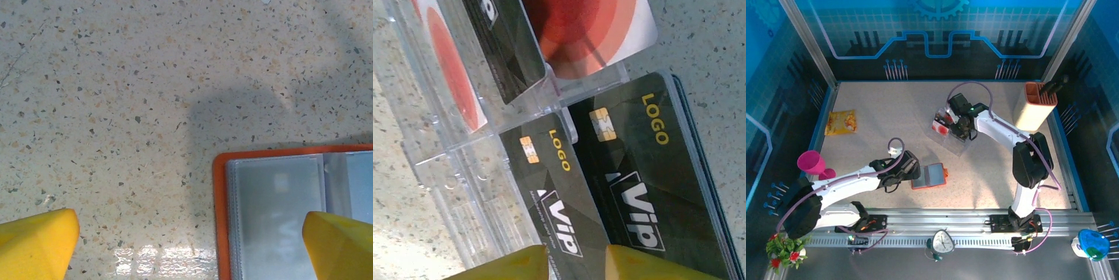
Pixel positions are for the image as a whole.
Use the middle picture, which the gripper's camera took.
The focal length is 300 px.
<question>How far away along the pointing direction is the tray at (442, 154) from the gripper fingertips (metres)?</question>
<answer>0.091 m along the approach axis.</answer>
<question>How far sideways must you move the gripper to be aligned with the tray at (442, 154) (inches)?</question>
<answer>3.2 in to the left.</answer>
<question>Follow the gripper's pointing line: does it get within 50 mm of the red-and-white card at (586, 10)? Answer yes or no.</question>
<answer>No</answer>
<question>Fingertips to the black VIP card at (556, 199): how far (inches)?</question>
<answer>About 1.2 in.</answer>
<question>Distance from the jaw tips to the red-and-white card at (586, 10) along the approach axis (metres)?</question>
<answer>0.035 m more.</answer>
